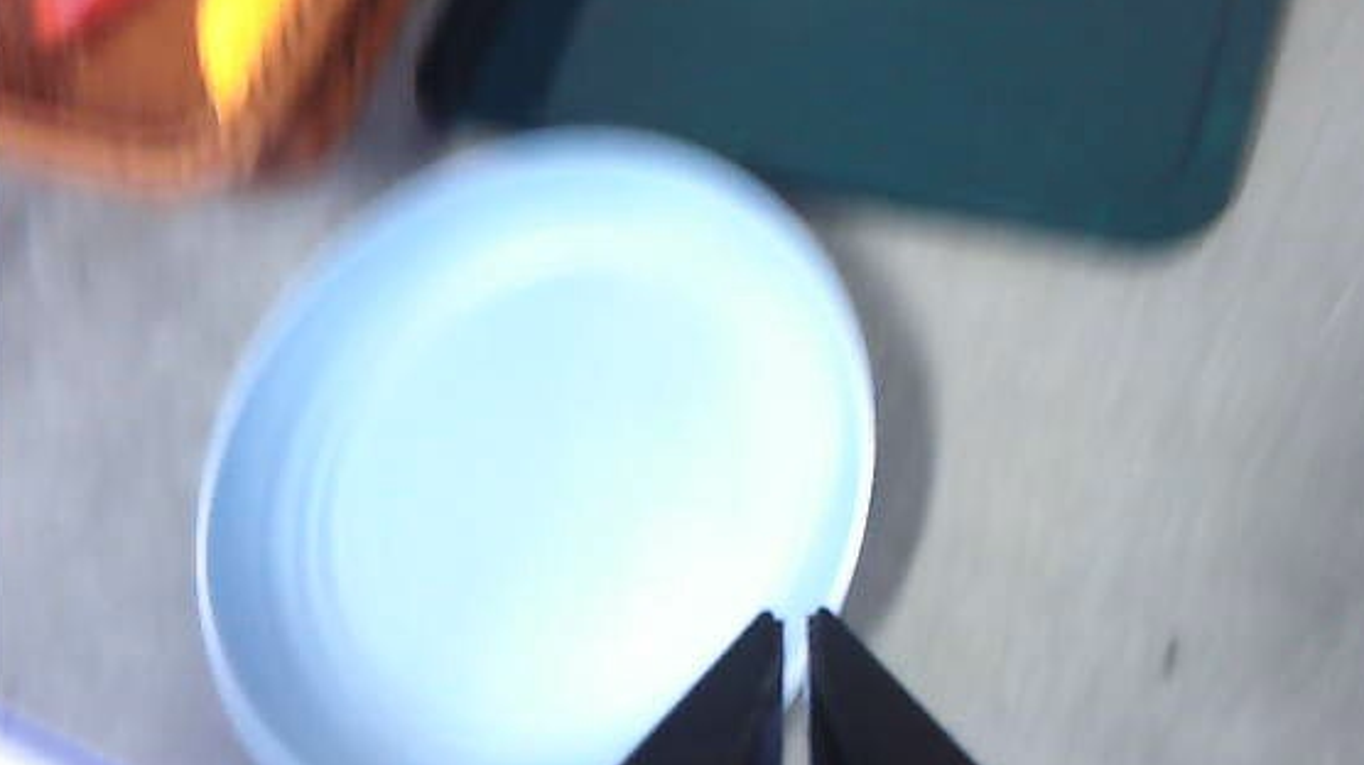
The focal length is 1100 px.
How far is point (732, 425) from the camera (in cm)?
30.8
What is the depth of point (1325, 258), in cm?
28.1
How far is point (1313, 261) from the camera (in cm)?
28.2
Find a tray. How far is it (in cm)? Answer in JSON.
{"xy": [918, 13], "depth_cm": 33.2}
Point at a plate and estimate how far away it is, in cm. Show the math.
Pixel: (538, 491)
Opposite edges: (219, 691), (822, 253)
Size in pixels = sqrt((822 - 219)^2 + (691 - 253)^2) = 745 px
True size: about 20.2 cm
Distance = focal length * true size / size in pixels = 1100 * 20.2 / 745 = 29.8 cm
